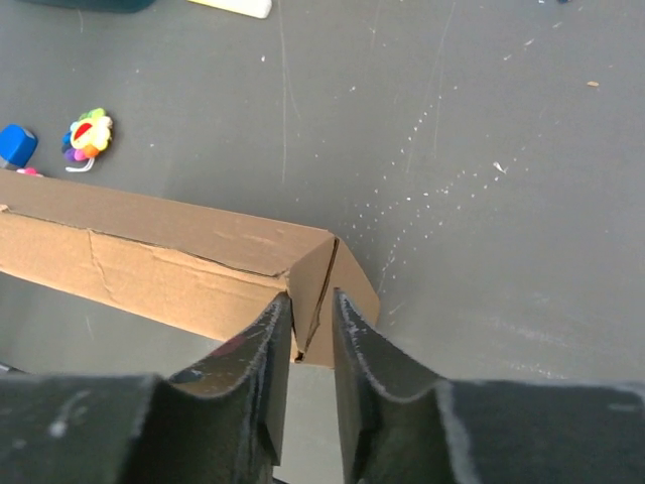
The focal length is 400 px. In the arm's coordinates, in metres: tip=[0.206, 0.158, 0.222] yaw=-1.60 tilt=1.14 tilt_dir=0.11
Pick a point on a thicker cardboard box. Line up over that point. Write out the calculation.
Thicker cardboard box: at (198, 269)
Where the gripper would land: (384, 325)
Error right in the image ≈ -0.053 m
Error up in the image ≈ 0.013 m
Image right, in the arm's axes = (cos(yaw), sin(yaw)) = (cos(-1.60), sin(-1.60)) = (-0.029, -1.000)
Image up, in the arm's axes = (-sin(yaw), cos(yaw)) = (1.000, -0.029)
Move = error right × image right + error up × image up = -0.053 × (-0.029, -1.000) + 0.013 × (1.000, -0.029) = (0.015, 0.053) m
Target = tip + move = (0.206, 0.158) + (0.015, 0.053) = (0.221, 0.211) m
Distance to move = √(0.015² + 0.053²) = 0.055 m
Already lined up (within 0.02 m)? 0.055 ≥ 0.02, so no
